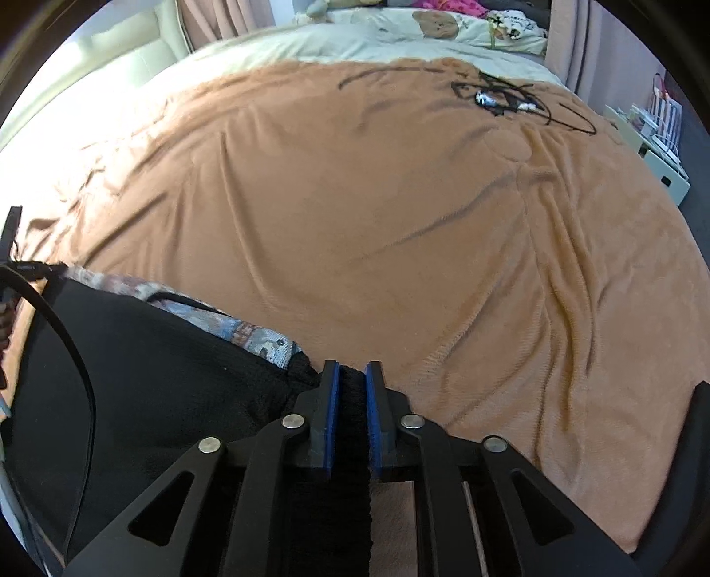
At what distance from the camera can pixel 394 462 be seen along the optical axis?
0.07 meters

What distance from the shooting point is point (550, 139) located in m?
0.22

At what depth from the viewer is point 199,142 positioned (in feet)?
1.03

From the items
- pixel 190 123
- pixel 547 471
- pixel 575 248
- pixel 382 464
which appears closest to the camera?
pixel 382 464

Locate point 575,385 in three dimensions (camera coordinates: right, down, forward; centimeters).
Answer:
(13.1, 4.7, 12.2)

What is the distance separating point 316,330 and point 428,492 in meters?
0.12

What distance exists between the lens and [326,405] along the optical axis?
0.08 metres

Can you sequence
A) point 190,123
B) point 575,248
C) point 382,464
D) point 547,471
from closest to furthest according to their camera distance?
point 382,464, point 547,471, point 575,248, point 190,123

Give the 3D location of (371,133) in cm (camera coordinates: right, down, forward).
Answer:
(2.2, -16.9, 24.6)

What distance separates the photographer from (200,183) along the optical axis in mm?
261

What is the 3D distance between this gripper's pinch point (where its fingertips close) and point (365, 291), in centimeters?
6.4

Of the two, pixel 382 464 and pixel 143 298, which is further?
pixel 143 298

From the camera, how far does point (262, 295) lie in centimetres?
18.0

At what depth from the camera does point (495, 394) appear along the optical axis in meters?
0.13

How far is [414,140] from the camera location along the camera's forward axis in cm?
23.4

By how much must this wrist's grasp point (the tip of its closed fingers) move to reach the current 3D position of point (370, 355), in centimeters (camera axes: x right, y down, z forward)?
(1.0, -0.9, 2.3)

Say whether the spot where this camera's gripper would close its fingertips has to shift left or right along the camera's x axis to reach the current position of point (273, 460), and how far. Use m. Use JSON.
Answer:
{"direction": "left", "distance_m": 0.019}

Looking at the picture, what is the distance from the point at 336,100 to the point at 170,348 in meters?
0.34

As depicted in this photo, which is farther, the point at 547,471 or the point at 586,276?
the point at 586,276

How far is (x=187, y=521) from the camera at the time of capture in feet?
0.13

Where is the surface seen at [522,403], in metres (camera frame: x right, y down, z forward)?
(0.093, 0.053, 0.127)

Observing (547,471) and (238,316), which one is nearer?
(547,471)

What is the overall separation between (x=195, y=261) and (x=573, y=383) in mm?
278

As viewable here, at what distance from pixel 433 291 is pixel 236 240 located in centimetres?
15.2

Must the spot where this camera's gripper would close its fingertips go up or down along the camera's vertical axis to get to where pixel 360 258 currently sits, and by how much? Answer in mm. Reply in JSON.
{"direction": "up", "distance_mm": 67}

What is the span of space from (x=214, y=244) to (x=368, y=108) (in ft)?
0.75

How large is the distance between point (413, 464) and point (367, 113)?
32.2 centimetres
